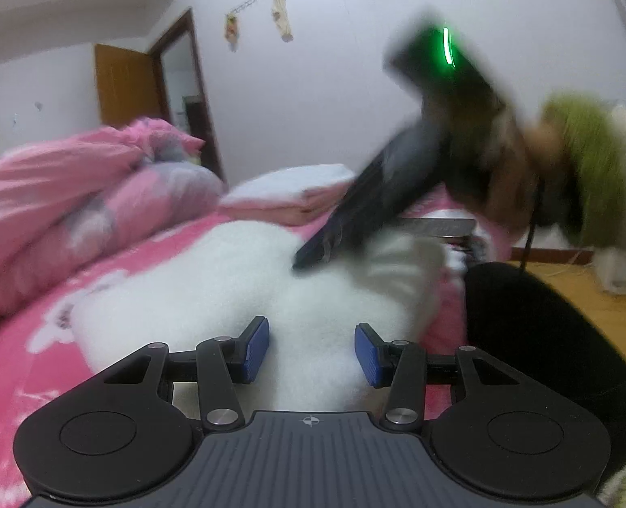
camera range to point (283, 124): 5 ft.
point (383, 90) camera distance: 4 ft.
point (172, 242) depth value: 2 ft.
